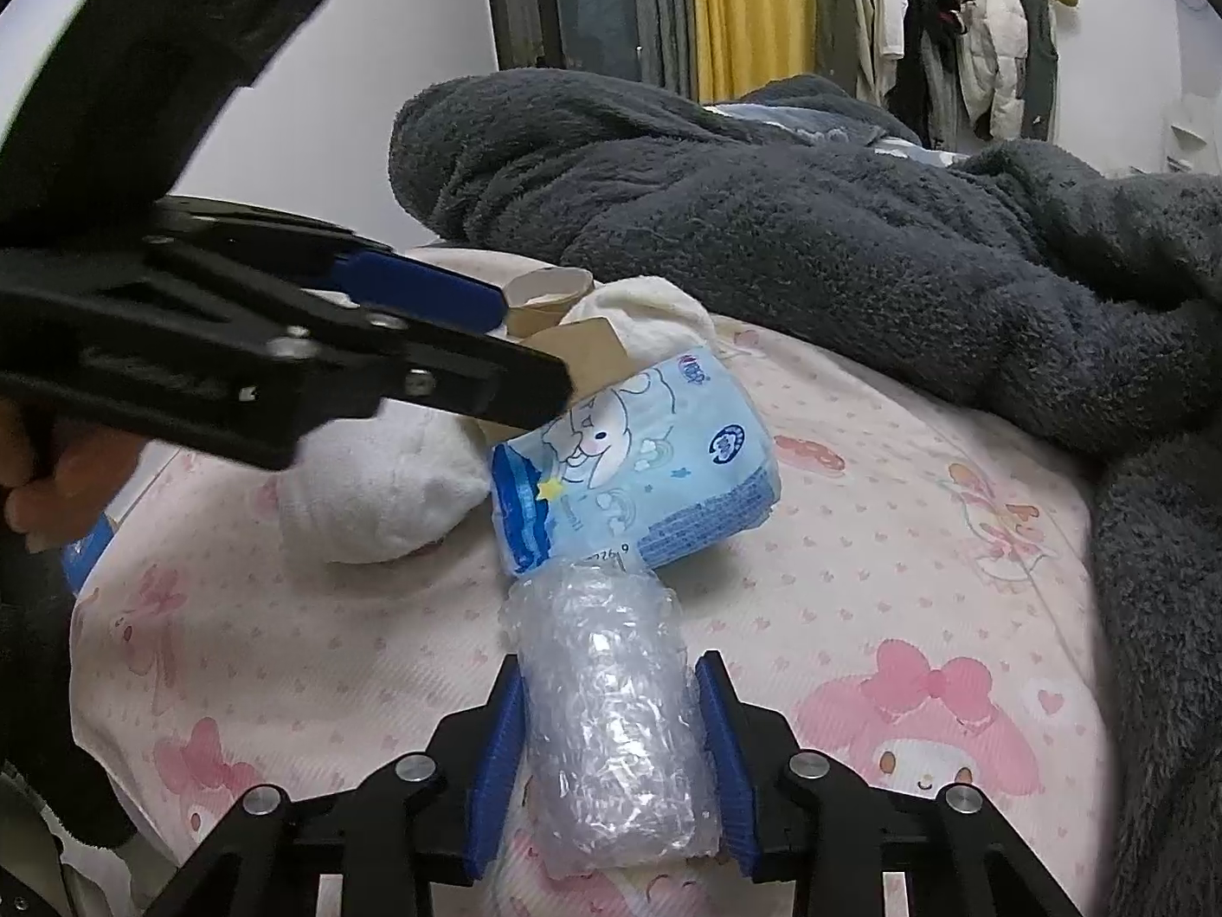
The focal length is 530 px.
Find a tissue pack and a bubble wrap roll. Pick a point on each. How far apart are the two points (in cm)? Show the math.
Tissue pack: at (631, 472), depth ≈ 13.2 cm
Bubble wrap roll: at (613, 723), depth ≈ 9.4 cm
Gap in the image plane ≈ 5.0 cm
Depth gap = 13.2 − 9.4 = 3.8 cm
Total distance = √(gap in the image plane² + depth gap²) = √(5.0² + 3.8²) = 6.3 cm
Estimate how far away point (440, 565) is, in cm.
15.3
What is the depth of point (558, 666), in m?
0.104
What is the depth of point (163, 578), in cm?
15.8
